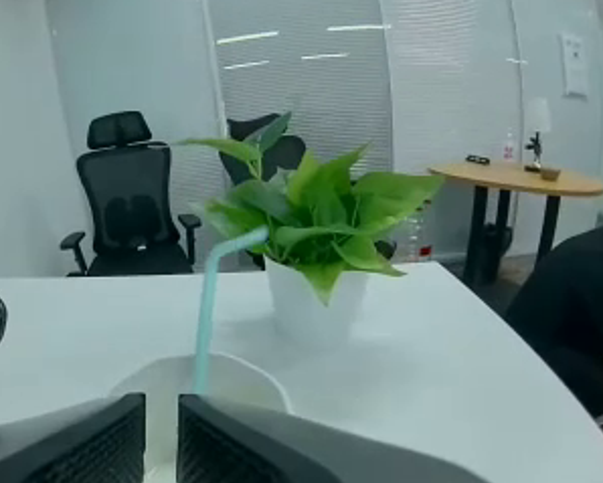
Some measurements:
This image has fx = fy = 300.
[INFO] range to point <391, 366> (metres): 0.29
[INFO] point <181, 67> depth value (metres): 1.67
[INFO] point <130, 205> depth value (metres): 1.38
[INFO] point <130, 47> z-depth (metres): 1.57
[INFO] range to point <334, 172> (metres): 0.29
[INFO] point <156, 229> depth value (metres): 1.46
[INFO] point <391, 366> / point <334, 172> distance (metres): 0.19
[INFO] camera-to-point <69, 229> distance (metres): 1.82
